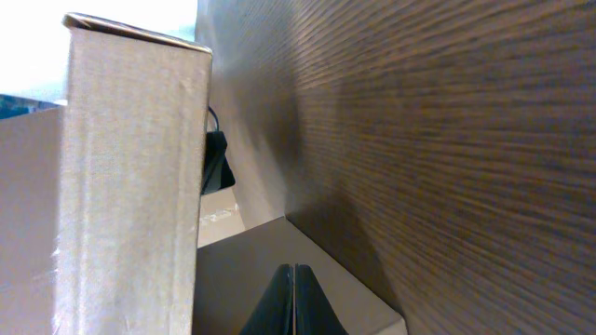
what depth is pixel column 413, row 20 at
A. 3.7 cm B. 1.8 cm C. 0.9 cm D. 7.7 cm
D
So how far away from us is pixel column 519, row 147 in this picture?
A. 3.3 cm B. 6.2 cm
B
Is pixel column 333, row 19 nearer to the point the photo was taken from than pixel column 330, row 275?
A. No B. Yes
B
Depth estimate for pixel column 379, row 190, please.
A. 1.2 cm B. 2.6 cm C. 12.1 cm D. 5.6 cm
C
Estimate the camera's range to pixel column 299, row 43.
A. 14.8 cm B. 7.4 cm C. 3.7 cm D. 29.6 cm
A
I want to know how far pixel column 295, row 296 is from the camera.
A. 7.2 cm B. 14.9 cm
A
